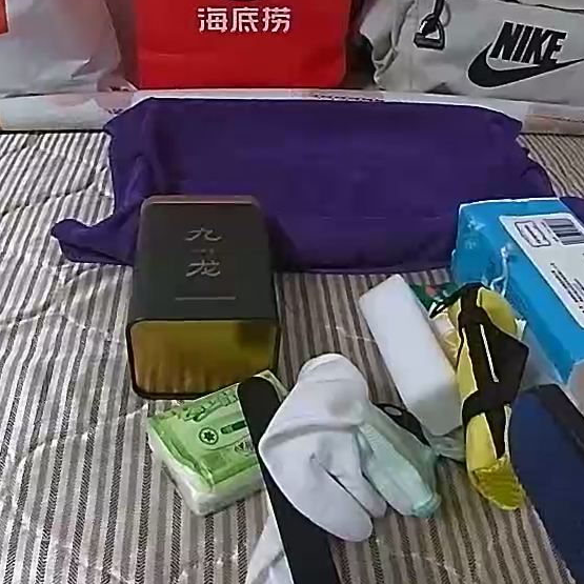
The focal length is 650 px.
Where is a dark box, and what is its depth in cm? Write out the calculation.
Position in the image: (201, 302)
Endpoints: (132, 297), (275, 297)
Apparent size = 275 − 132 = 143 px
Actual size ≈ 7.6 cm
Depth = focal length × actual size / apparent size = 650 × 7.6 / 143 = 34.5 cm
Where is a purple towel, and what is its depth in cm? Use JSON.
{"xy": [354, 183], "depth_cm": 54.0}
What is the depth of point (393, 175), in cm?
54.9
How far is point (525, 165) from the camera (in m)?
0.523
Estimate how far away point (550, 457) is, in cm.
9.1
